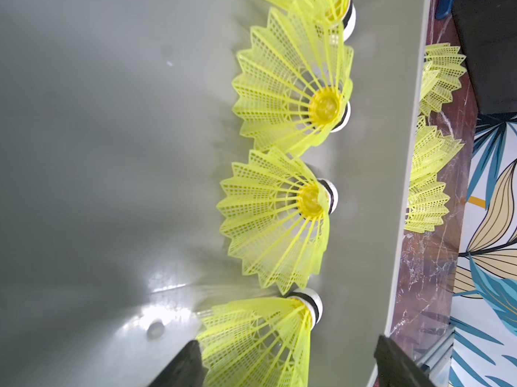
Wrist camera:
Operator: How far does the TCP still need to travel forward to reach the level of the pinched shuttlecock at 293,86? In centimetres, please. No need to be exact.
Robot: Around 9 cm to go.
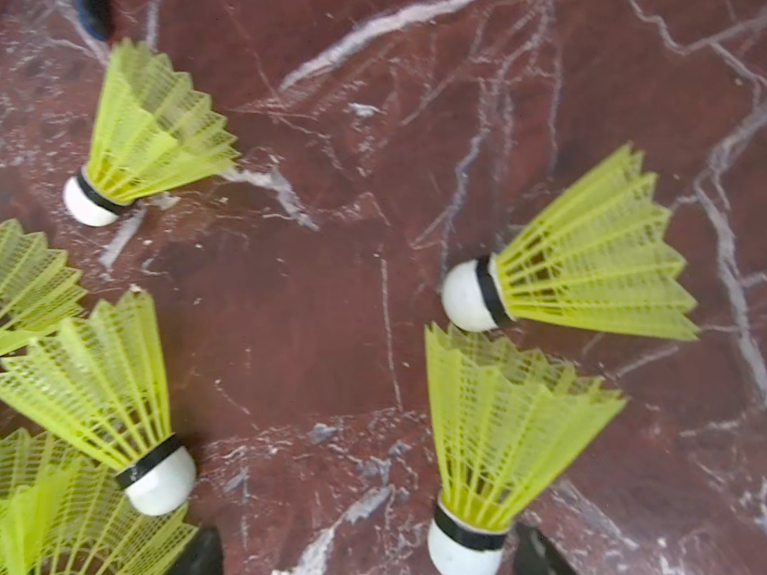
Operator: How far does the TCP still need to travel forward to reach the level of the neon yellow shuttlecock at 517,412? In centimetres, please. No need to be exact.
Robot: Around 5 cm to go.
